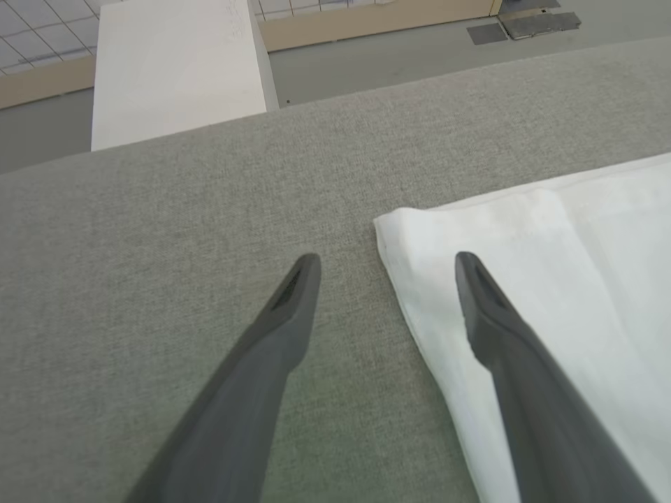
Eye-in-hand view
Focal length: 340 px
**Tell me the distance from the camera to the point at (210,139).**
Approx. 15.6cm.

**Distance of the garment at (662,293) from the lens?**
Approx. 10.6cm.

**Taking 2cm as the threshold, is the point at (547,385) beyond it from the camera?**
Yes.

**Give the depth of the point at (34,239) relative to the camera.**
Approx. 14.8cm.

